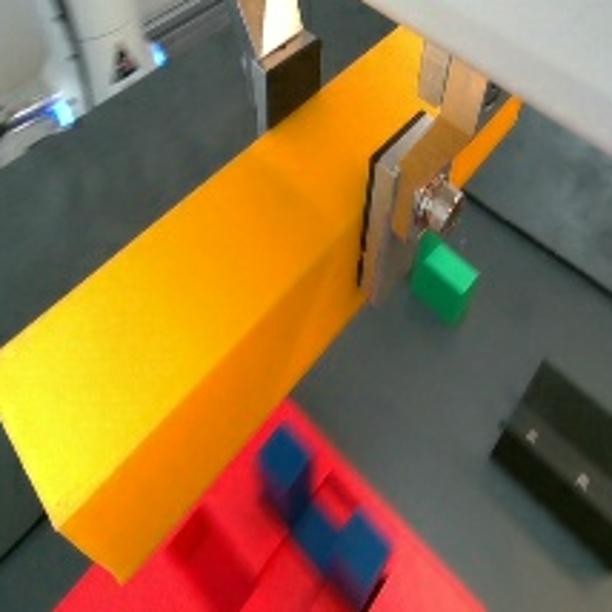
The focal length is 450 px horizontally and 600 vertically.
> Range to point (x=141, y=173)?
44.2 cm or so.
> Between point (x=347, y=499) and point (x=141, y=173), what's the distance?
Just about 30.3 cm.
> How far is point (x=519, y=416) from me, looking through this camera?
The depth is 44.2 cm.
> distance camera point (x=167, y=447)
I'd estimate 10.8 cm.
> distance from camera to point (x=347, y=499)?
About 36.1 cm from the camera.
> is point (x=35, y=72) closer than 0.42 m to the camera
no
